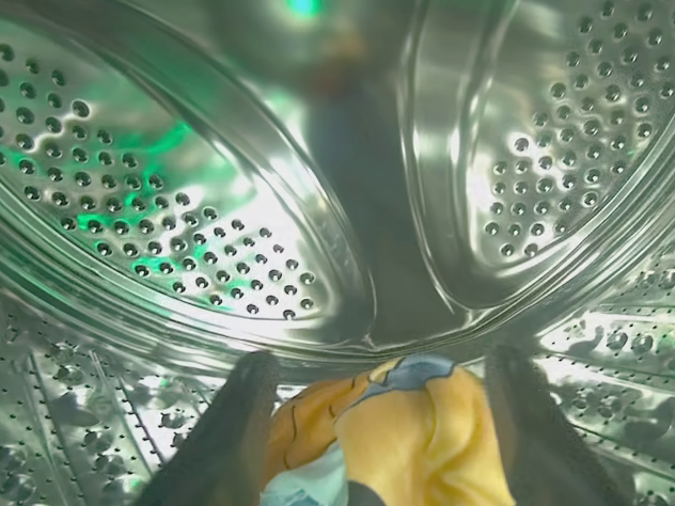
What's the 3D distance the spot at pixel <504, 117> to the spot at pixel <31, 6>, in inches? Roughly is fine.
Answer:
10 in
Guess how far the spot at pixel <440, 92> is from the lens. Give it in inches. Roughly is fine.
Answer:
12 in
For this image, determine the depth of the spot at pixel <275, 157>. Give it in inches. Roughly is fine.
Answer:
13 in
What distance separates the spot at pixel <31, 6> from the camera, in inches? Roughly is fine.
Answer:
11 in
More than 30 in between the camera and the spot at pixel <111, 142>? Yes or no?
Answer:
No
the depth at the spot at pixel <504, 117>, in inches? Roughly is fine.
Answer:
12 in
